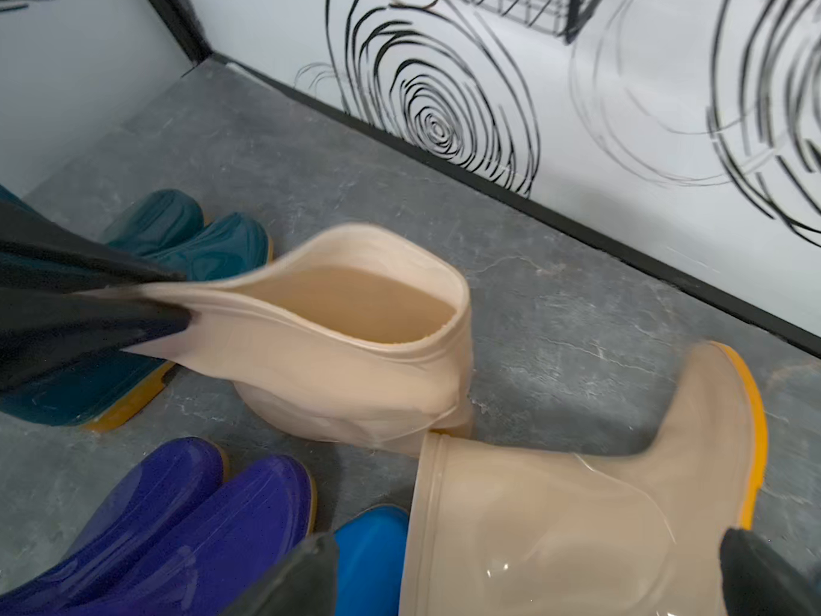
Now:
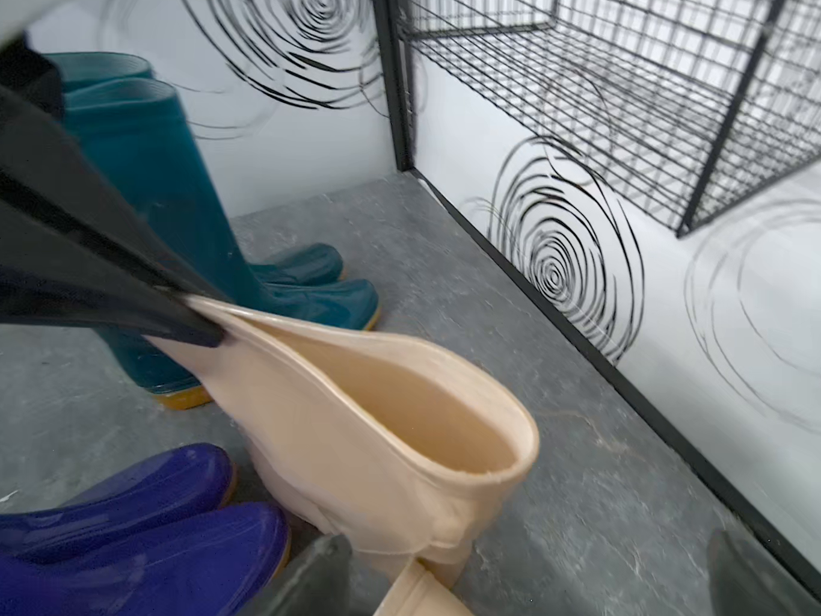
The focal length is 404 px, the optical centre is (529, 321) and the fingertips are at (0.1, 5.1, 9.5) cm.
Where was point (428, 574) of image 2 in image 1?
[444, 436]
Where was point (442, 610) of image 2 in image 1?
[466, 453]
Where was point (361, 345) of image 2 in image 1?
[298, 264]
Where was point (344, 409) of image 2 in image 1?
[316, 335]
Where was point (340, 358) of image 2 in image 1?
[287, 287]
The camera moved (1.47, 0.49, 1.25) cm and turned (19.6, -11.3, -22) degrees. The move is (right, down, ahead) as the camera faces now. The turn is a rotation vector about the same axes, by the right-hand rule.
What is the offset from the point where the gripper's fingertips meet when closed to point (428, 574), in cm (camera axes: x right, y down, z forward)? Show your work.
Match in image 1: (444, 436)
Lens distortion: small, but non-square pixels can throw off triangulation
Depth by eye ≈ 27.3 cm
Right of the camera ≈ -6.9 cm
Down from the camera ≈ 16.0 cm
From the fingertips = (right, down, depth) - fingertips = (-6.9, 16.0, 27.3) - (0.1, 5.1, 9.5) = (-7.0, 10.9, 17.8) cm
Would the fingertips close on that exact spot? no
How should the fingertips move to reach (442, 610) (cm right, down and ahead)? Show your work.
Match in image 1: (466, 453)
Lens distortion: small, but non-square pixels can throw off triangulation
Depth by eye ≈ 25.6 cm
Right of the camera ≈ -5.5 cm
Down from the camera ≈ 17.1 cm
From the fingertips = (right, down, depth) - fingertips = (-5.5, 17.1, 25.6) - (0.1, 5.1, 9.5) = (-5.6, 12.0, 16.1) cm
Would the fingertips close on that exact spot? no
